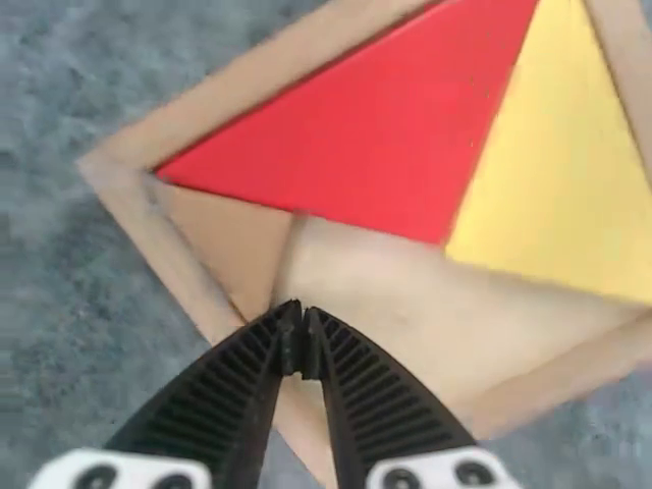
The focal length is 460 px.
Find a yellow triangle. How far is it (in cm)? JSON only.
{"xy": [550, 195], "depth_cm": 12.3}
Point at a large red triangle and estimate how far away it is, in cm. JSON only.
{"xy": [377, 133], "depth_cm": 11.3}
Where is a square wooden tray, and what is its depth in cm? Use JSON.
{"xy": [174, 246], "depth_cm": 11.8}
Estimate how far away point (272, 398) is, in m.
0.105
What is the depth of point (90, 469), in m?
0.069
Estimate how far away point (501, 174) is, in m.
0.121
